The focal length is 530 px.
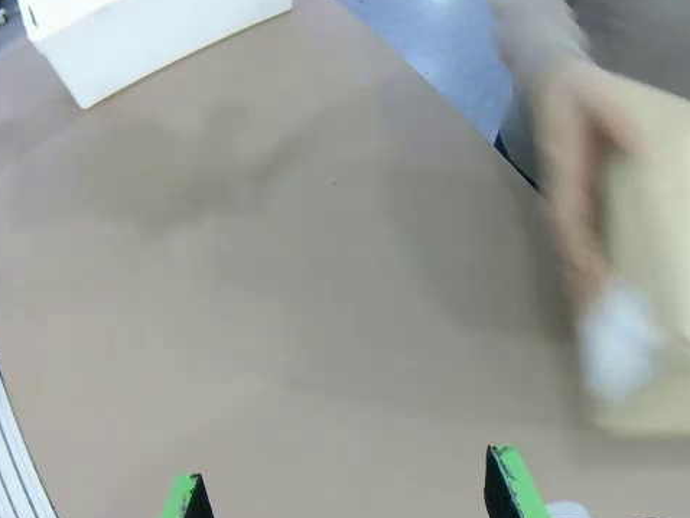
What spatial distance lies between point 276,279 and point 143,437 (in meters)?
0.202

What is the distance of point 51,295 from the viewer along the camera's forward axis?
21.28 inches

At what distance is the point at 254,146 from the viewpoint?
1.888 ft

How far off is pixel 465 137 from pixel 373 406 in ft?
0.951

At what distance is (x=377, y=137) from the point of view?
553mm

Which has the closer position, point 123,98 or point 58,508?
point 58,508

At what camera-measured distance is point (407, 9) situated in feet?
6.095

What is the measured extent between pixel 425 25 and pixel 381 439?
1734 mm

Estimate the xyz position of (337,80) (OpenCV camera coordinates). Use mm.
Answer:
(-9, -211, 598)

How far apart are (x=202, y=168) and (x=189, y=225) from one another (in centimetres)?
7.4

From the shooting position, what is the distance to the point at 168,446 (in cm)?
45.2

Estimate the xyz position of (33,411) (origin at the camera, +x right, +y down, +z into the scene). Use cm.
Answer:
(-33.4, 15.9, 48.2)

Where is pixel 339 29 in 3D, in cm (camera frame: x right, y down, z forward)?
(-0.5, -29.5, 63.6)

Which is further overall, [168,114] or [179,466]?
[168,114]

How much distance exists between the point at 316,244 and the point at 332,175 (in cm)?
8.0

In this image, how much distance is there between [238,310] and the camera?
0.497 meters

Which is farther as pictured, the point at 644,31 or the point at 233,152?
the point at 233,152

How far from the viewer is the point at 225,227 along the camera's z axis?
538mm

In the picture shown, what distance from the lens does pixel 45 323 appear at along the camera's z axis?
0.525 m

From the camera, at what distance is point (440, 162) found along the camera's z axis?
52.8 centimetres

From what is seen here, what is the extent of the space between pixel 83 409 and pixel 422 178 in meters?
0.419
